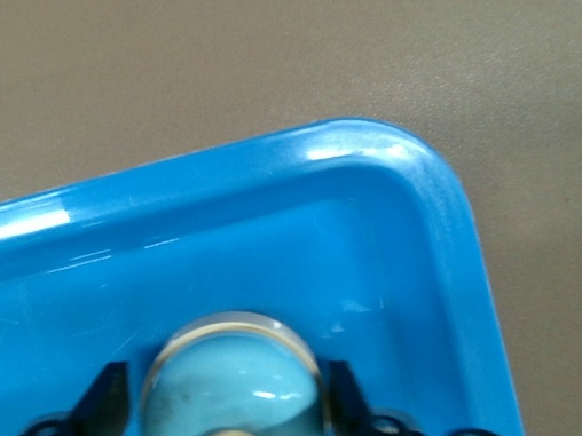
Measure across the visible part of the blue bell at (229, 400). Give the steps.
Physical size ≈ 5.8 cm
Endpoints: (141, 400), (327, 400)
Apparent size = 327 - 141 = 186 px
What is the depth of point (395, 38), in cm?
15.8
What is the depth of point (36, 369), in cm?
16.0
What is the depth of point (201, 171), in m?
0.128
